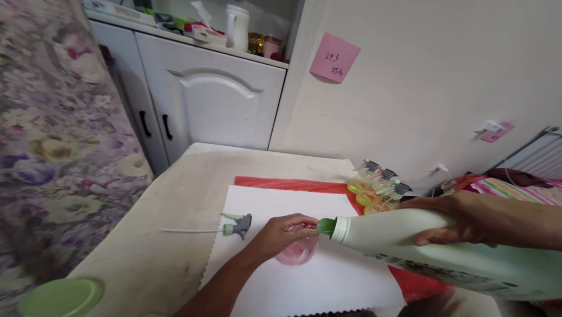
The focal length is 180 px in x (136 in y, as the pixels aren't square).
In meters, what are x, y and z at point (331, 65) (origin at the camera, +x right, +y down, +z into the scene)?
(0.171, -0.408, 0.626)

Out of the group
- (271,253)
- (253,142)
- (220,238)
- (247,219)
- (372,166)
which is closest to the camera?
(271,253)

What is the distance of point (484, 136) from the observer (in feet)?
3.026

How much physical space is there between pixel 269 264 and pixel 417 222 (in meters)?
0.293

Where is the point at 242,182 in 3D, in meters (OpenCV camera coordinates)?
(-0.118, 0.098, 0.571)

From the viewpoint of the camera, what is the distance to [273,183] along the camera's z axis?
23.12 inches

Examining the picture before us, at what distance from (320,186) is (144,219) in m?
0.498

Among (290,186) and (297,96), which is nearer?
(290,186)

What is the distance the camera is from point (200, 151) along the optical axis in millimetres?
716

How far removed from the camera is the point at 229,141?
0.820 meters

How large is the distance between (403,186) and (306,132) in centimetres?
49.8

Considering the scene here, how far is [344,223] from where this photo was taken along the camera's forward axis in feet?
0.863

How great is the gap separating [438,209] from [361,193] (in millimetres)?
444

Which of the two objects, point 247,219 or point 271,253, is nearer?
point 271,253

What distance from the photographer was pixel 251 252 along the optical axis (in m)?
0.257

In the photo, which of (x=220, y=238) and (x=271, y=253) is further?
(x=220, y=238)

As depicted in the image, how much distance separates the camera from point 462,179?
3.565 feet

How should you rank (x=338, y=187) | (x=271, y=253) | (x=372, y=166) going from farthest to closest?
(x=338, y=187)
(x=372, y=166)
(x=271, y=253)

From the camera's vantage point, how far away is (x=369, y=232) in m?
0.229

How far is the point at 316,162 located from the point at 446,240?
2.135 feet

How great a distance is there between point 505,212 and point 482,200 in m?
0.020

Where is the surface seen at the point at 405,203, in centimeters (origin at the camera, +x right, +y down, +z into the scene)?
(16.9, 8.1, 21.9)

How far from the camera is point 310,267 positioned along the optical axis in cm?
33.1
